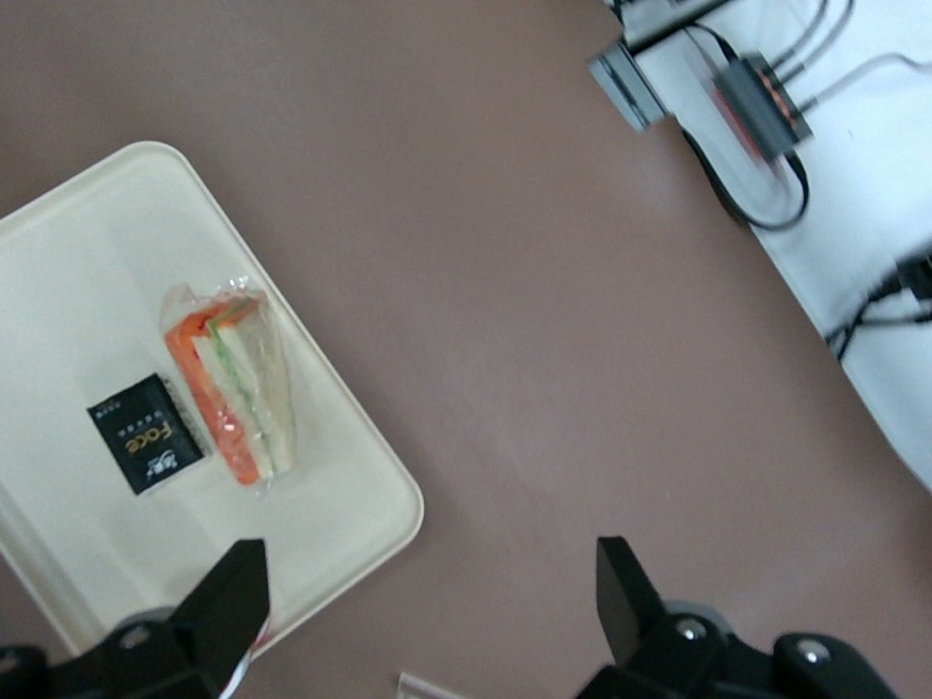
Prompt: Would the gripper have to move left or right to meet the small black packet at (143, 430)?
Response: left

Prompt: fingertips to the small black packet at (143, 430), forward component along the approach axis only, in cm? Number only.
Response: 24.2

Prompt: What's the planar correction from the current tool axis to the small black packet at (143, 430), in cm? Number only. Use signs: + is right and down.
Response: (-22.8, 3.6)

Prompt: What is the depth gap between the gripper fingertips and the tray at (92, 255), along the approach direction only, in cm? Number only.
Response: 29.1

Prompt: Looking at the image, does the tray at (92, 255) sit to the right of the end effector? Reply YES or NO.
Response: NO

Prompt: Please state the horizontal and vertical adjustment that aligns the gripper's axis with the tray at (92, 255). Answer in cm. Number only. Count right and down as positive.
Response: (-28.8, -9.1)

